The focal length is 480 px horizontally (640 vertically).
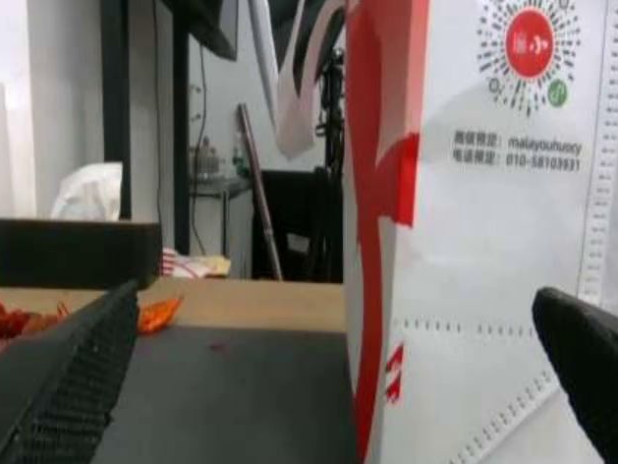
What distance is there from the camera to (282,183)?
2856 millimetres

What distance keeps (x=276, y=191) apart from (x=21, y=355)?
279.1cm

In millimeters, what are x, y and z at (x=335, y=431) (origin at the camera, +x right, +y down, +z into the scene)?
(20, 113, 357)

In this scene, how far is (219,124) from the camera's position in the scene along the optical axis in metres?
2.887

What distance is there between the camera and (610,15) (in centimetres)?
20.8

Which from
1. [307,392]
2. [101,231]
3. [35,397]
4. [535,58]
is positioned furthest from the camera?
[101,231]

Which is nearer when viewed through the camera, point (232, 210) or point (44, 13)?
point (44, 13)

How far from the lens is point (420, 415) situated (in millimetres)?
223

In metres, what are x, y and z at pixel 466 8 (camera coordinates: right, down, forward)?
(0.066, -0.071, 0.209)

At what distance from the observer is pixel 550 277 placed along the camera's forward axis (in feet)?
0.714

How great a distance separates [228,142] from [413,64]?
9.063ft

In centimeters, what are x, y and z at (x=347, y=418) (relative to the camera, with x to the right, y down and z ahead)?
(3.1, 11.2, 37.7)

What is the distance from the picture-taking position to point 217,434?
1.141ft

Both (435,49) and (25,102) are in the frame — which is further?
(25,102)

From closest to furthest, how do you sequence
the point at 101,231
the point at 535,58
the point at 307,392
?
the point at 535,58 < the point at 307,392 < the point at 101,231

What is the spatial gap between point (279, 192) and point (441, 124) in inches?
104.81

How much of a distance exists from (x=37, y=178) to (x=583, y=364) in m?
0.892

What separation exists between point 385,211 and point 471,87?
0.056m

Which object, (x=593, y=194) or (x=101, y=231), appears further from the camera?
(x=101, y=231)

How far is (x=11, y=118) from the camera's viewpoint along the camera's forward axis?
2.585 feet

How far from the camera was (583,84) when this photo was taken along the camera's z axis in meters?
0.210

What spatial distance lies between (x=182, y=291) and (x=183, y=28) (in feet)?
2.373

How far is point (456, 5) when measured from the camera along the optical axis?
209mm
